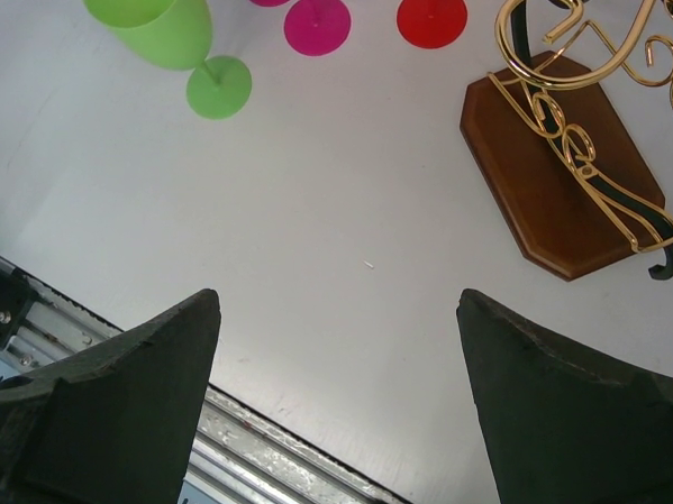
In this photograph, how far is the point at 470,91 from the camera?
44.1cm

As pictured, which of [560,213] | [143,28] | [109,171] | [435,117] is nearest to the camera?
[143,28]

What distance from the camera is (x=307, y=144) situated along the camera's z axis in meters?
0.463

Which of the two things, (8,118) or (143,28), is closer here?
(143,28)

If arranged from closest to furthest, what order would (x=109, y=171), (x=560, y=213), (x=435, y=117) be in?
(x=560, y=213) → (x=435, y=117) → (x=109, y=171)

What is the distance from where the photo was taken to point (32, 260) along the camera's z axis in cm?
48.7

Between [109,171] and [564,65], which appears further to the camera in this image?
[109,171]

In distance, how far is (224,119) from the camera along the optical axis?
0.480 metres

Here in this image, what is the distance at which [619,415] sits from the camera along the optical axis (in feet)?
0.209

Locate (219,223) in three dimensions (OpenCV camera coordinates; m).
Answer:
(-0.123, -0.030, 0.464)

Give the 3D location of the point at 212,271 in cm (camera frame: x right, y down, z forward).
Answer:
(-12.8, 2.0, 45.7)

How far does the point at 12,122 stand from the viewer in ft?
1.695

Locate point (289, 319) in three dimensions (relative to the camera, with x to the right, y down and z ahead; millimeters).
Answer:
(-47, 67, 439)

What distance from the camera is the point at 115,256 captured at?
1.556ft

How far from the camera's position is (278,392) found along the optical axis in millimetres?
430

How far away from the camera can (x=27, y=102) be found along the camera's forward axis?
51.8cm

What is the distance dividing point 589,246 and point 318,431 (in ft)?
1.005

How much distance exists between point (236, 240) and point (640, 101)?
42.9 centimetres

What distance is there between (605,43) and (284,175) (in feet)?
1.112

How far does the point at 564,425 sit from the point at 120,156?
519 millimetres

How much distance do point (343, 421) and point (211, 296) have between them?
317 mm

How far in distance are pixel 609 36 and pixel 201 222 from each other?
1.522ft

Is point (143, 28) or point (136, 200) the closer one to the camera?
point (143, 28)
